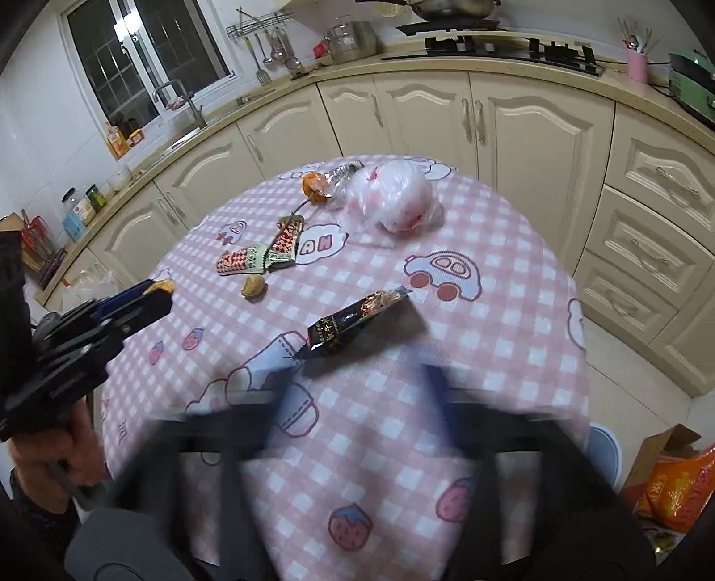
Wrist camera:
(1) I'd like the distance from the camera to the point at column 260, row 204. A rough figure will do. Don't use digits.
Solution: Thirty-nine centimetres.
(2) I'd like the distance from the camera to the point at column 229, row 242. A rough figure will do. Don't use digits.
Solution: Thirty-five centimetres.
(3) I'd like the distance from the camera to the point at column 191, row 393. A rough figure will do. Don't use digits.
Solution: Twenty centimetres.
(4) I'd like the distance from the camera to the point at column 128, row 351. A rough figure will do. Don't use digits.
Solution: Twenty-seven centimetres.
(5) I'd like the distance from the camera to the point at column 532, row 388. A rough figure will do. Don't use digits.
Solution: Thirteen centimetres.
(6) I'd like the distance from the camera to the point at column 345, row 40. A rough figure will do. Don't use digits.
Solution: One hundred seven centimetres.
